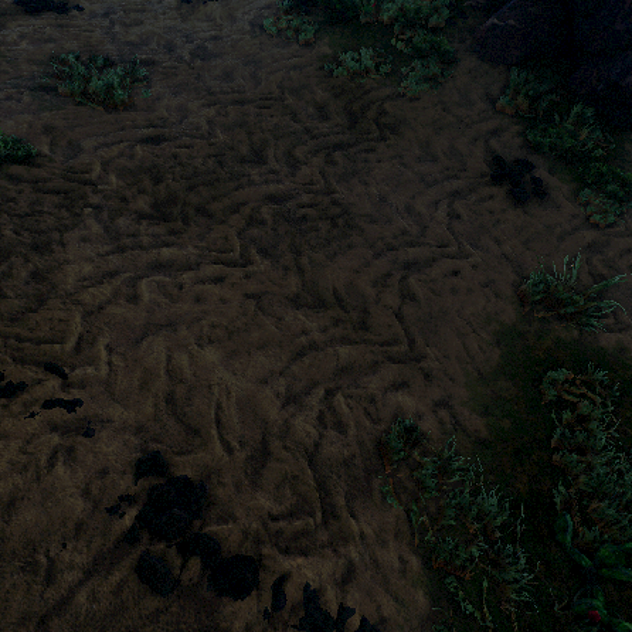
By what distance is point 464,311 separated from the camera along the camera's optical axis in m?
3.48

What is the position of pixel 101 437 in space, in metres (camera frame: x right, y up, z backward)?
(-0.87, -0.48, -1.92)

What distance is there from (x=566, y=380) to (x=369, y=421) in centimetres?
161

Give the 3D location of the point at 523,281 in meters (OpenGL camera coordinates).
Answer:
(1.83, 0.32, -3.91)

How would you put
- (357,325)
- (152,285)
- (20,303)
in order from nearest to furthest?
(20,303), (152,285), (357,325)

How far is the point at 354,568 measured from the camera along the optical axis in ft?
6.25

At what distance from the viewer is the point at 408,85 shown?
579 centimetres

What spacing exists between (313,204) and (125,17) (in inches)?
196

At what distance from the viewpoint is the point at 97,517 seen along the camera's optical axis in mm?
1677

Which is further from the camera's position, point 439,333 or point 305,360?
point 439,333

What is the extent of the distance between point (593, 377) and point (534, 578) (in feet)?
5.22

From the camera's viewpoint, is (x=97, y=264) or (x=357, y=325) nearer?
(x=97, y=264)

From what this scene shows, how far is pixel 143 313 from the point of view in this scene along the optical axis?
8.67ft

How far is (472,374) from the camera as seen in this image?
3.06 meters

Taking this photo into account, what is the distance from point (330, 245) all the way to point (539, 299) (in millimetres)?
1807

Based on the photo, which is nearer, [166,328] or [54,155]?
[166,328]

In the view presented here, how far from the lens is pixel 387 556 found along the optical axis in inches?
78.7

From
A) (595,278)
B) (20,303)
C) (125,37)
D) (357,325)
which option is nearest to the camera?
(20,303)

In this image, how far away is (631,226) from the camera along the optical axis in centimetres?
454

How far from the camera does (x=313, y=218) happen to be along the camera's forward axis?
3.94 meters

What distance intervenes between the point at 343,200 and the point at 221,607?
3.39 meters

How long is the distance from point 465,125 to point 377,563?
5.13m

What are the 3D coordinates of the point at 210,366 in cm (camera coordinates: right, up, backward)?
(-56, -26, -247)
